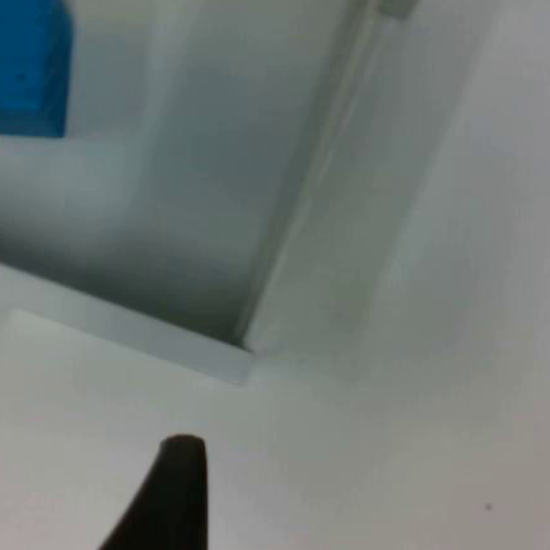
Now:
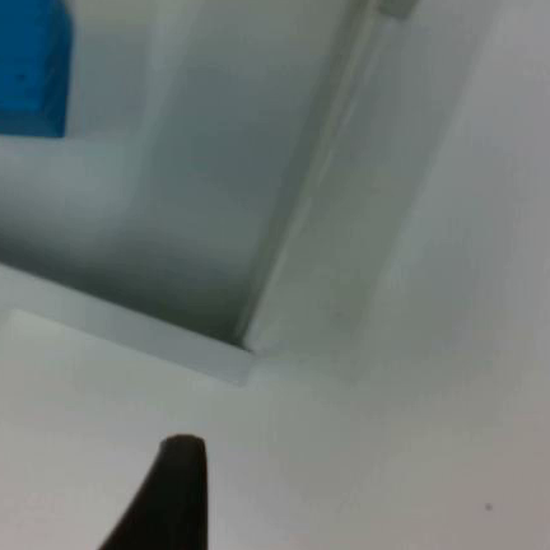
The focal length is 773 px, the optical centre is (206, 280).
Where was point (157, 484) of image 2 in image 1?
on the gripper
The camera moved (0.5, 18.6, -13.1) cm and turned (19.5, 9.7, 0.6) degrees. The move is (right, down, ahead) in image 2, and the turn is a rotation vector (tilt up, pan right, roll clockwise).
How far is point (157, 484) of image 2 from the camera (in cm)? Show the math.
Match in image 1: it moves with the camera, so can't triangulate
Depth ≈ 9.6 cm
